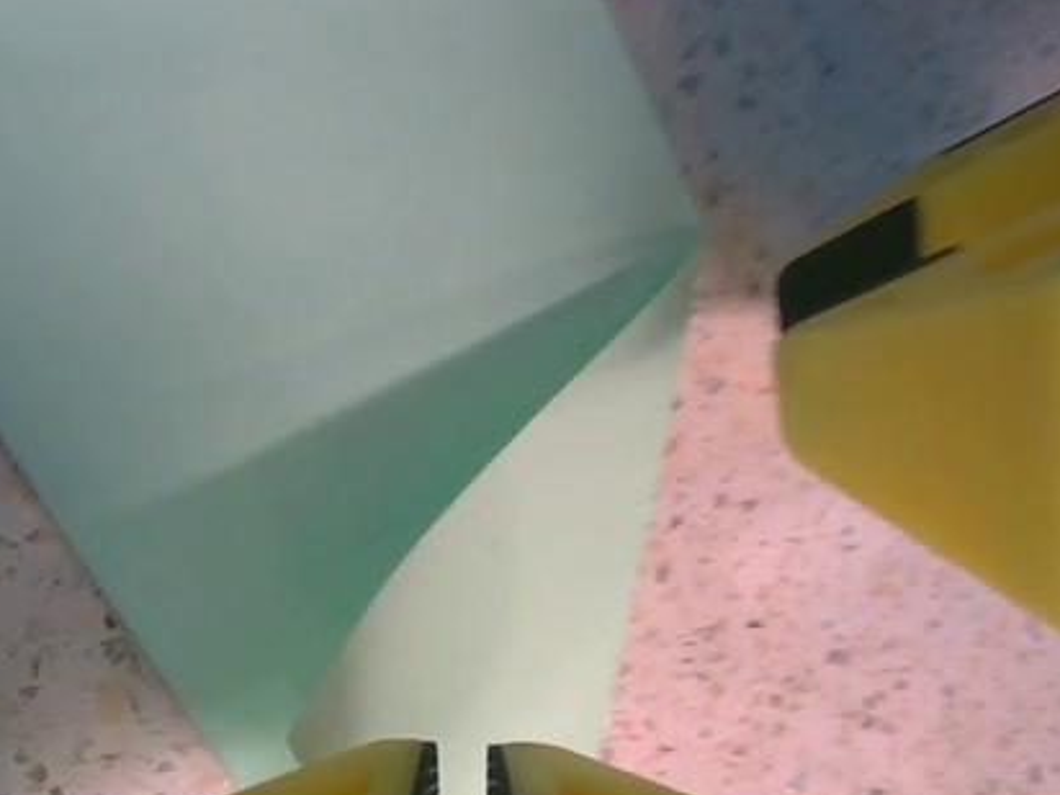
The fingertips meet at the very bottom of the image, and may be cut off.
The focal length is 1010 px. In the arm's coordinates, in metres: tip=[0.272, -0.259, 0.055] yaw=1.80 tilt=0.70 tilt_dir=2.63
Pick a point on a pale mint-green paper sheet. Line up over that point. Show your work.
Pale mint-green paper sheet: pixel (235, 127)
Spot straight below the gripper: (300, 685)
Error right in the picture ≈ -0.010 m
Error up in the picture ≈ 0.072 m
Picture right, in the arm's axes = (cos(yaw), sin(yaw)) = (cos(1.80), sin(1.80)) = (-0.227, 0.974)
Picture up, in the arm's axes = (-sin(yaw), cos(yaw)) = (-0.974, -0.227)
Move = error right * picture right + error up * picture up = -0.010 * (-0.227, 0.974) + 0.072 * (-0.974, -0.227) = (-0.068, -0.026) m
Goal = tip + move = (0.272, -0.259) + (-0.068, -0.026) = (0.204, -0.285) m
Length of the move = sqrt((-0.068)^2 + (-0.026)^2) = 0.073 m
Lined up to begin with (within 0.02 m)? 0.073 >= 0.02, so no
